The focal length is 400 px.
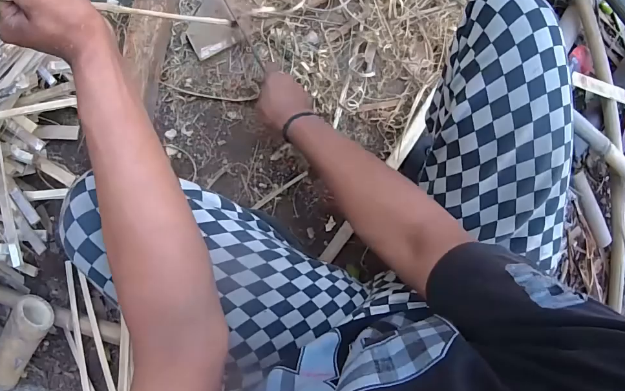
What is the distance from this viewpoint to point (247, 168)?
68.7 cm

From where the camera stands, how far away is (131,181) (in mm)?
287

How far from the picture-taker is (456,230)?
1.135ft

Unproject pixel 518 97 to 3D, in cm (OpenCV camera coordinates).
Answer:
(20.5, -9.3, 34.5)

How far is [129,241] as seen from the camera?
0.290 meters

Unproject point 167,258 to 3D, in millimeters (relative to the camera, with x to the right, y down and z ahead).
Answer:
(-112, 50, 294)

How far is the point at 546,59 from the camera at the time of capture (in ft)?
1.076

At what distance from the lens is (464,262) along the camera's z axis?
1.003 ft

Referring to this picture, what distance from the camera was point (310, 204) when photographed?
0.689 metres

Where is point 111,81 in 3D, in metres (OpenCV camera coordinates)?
(-0.160, -0.094, 0.283)

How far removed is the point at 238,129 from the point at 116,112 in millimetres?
398

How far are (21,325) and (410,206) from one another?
66.4cm

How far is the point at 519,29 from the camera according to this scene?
12.78 inches

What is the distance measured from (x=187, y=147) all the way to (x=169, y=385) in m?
0.493

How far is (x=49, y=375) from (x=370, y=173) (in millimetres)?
770

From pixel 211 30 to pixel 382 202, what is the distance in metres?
0.464

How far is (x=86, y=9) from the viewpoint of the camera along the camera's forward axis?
25.6cm
